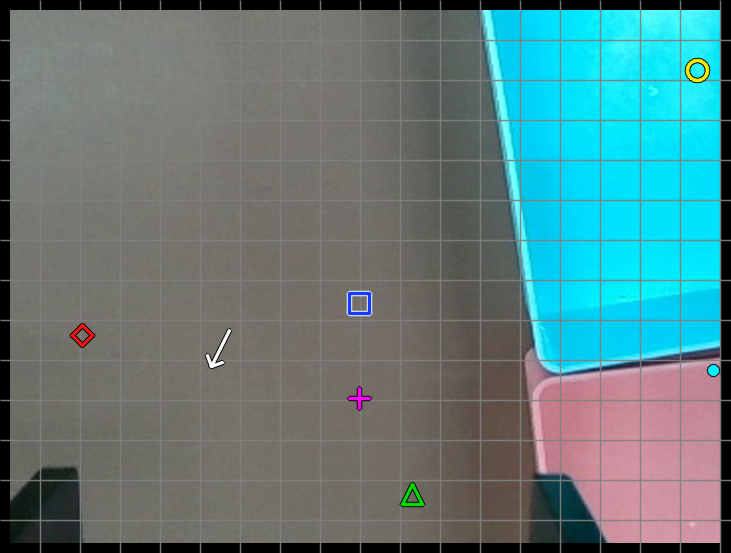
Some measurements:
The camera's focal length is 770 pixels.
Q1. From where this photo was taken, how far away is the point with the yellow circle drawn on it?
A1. around 0.546 m

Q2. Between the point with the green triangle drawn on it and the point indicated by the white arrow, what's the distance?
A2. around 0.186 m

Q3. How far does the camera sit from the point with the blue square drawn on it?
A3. around 0.593 m

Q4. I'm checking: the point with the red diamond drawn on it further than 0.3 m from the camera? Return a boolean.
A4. true

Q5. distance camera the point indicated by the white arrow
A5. around 0.609 m

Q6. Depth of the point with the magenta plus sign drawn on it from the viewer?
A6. around 0.607 m

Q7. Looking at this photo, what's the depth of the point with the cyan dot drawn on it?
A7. around 0.582 m

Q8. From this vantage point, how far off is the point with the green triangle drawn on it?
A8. around 0.618 m

